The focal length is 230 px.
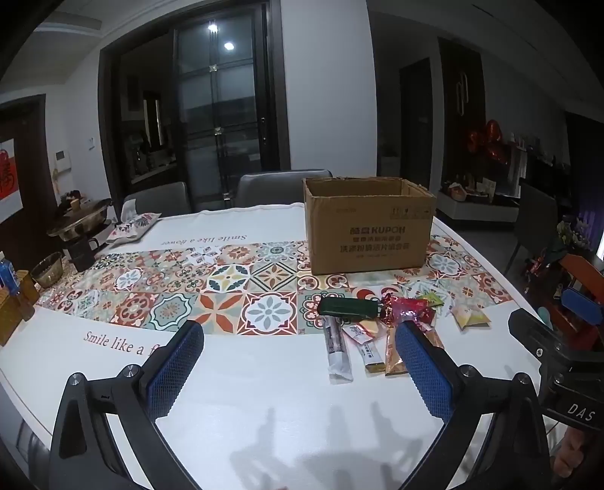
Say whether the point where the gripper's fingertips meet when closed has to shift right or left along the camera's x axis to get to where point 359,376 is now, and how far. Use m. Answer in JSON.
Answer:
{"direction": "right", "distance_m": 0.073}

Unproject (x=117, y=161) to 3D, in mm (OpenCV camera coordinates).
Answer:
(-1583, -824, 1434)

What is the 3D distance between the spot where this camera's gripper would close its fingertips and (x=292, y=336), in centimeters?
19.8

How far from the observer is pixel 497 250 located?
5.908 feet

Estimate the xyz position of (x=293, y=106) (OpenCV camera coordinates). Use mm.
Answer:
(-39, -958, 1265)

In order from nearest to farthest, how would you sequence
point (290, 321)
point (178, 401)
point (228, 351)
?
point (178, 401), point (228, 351), point (290, 321)

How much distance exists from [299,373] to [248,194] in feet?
2.38

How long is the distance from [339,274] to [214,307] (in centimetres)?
23.6

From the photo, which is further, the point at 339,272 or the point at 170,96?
the point at 170,96

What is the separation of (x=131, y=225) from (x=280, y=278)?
1.911 ft

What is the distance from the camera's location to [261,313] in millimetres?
356

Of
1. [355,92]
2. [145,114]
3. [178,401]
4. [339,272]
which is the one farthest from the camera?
[145,114]

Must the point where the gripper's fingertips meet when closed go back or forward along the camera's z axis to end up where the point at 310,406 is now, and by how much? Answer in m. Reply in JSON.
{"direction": "forward", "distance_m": 0.089}

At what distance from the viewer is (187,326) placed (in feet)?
0.31

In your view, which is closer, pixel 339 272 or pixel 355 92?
pixel 339 272

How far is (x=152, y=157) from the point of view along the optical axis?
2.69 meters

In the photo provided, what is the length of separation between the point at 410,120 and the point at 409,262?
3.36 meters

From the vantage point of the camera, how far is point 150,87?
7.346 feet

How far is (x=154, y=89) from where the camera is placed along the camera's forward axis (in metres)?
2.41

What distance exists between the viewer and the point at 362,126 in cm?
133.1

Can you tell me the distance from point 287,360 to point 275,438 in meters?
0.11

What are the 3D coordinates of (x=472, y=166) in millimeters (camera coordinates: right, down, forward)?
(2062, -1072, 2041)

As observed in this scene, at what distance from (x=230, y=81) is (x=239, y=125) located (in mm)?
361

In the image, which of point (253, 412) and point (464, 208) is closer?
point (253, 412)

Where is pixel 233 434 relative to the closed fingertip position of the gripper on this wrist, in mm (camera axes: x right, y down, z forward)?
(-70, 157, 57)

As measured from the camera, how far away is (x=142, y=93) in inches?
76.64

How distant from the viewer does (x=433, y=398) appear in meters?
0.06
